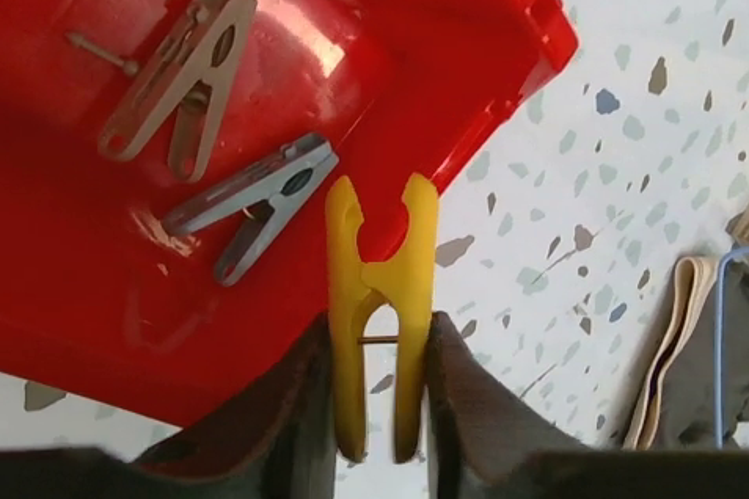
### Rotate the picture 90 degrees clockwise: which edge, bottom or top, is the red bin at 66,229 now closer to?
Top

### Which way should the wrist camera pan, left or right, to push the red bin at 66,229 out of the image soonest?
Right

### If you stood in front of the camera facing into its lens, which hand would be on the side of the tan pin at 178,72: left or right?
Right

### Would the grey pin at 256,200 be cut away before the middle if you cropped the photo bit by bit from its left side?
Yes

